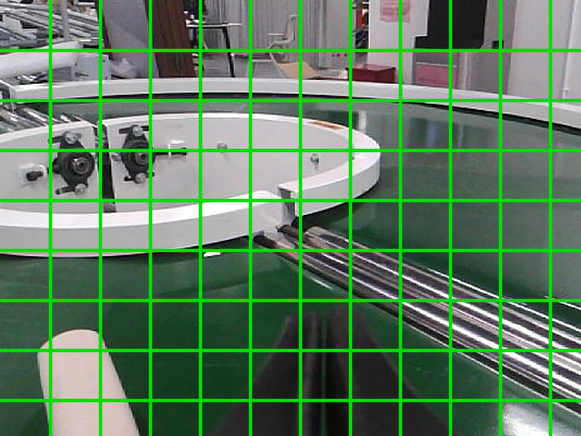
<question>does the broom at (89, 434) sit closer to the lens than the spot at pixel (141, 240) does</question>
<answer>yes</answer>
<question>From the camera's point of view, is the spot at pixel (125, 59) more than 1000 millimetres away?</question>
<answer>yes</answer>
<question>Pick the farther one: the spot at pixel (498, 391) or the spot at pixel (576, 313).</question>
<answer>the spot at pixel (576, 313)</answer>
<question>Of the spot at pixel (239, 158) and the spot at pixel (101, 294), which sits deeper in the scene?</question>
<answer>the spot at pixel (239, 158)</answer>
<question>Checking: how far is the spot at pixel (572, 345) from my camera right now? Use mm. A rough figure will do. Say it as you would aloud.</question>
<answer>four hundred eighty millimetres</answer>
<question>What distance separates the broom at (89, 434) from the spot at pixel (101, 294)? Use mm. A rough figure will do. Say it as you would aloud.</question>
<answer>two hundred seventy-four millimetres</answer>
